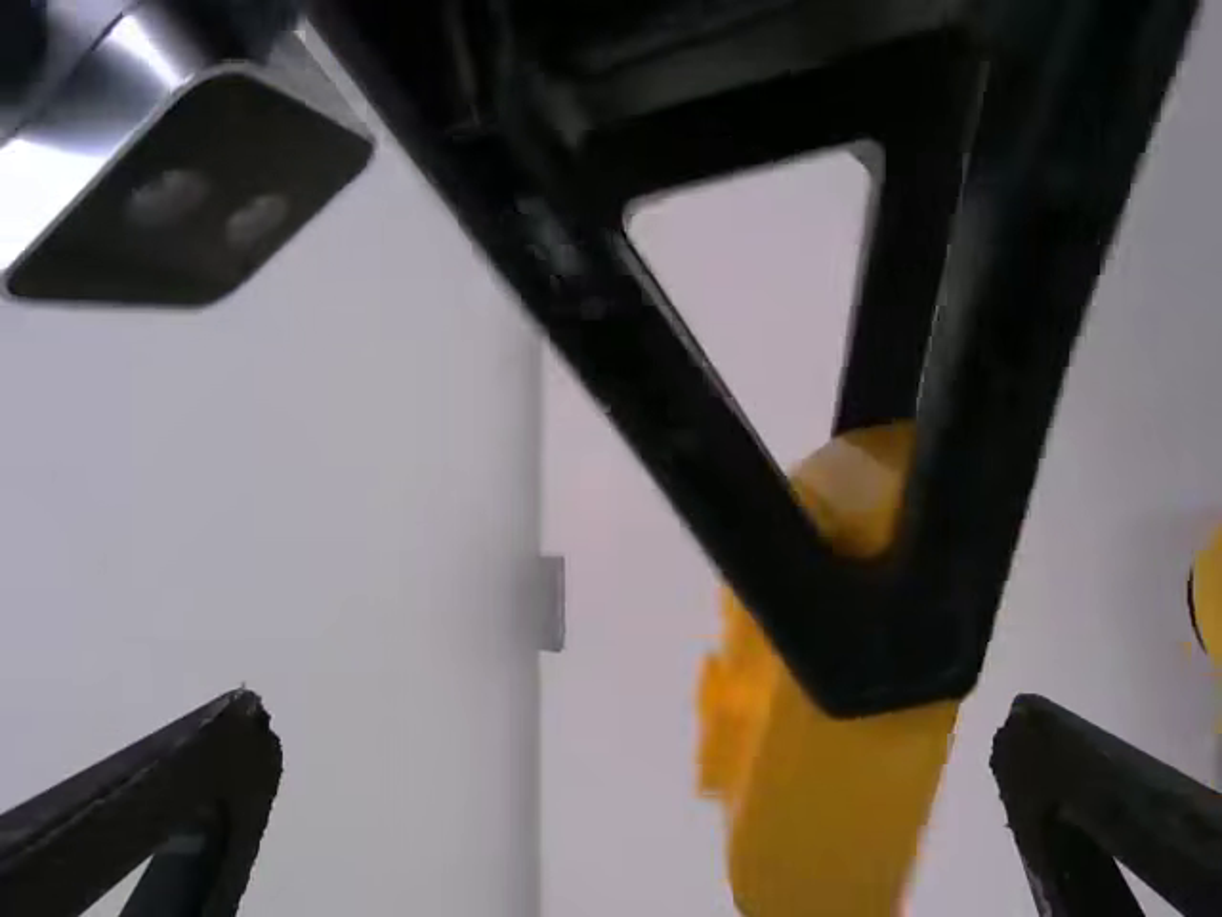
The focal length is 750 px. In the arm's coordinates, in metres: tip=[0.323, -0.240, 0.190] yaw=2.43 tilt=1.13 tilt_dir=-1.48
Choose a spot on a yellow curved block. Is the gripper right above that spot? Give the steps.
Yellow curved block: pixel (825, 797)
Going straight down, the gripper lands: right of the picture
Offset right in the picture ~ 0.028 m, after correcting for the viewing angle (in raw pixels, the point is left of the landing spot)
Offset up in the picture ~ -0.003 m
Picture right, in the arm's axes = (cos(yaw), sin(yaw)) = (cos(2.43), sin(2.43)) = (-0.757, 0.653)
Picture up, in the arm's axes = (-sin(yaw), cos(yaw)) = (-0.653, -0.757)
Move = offset right * picture right + offset up * picture up = 0.028 * (-0.757, 0.653) + (-0.003) * (-0.653, -0.757) = (-0.019, 0.021) m
Target = tip + move = (0.323, -0.240) + (-0.019, 0.021) = (0.304, -0.219) m
Distance to move = sqrt((-0.019)**2 + 0.021**2) = 0.028 m
Lined up (within 0.02 m)? 0.028 >= 0.02, so no
